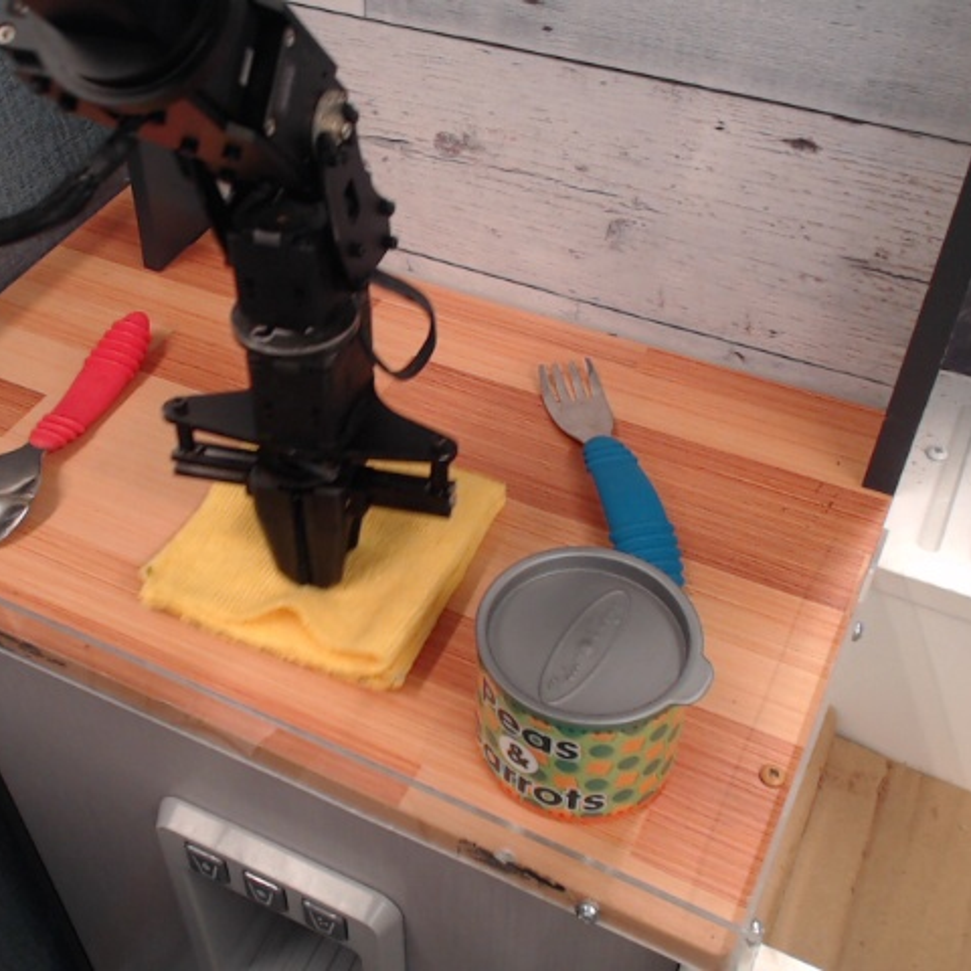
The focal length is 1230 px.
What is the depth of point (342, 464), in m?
0.42
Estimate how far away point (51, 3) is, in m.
0.24
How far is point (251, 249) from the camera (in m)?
0.36
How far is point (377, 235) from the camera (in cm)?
38.0
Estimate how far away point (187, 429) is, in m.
0.43
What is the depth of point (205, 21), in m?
0.26
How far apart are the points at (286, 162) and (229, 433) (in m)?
0.12
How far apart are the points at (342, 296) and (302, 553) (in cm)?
11.0
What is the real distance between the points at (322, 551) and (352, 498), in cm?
3.0
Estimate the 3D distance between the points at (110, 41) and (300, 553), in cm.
22.9
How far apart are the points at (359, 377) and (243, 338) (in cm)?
5.5
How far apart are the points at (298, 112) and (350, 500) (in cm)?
14.2
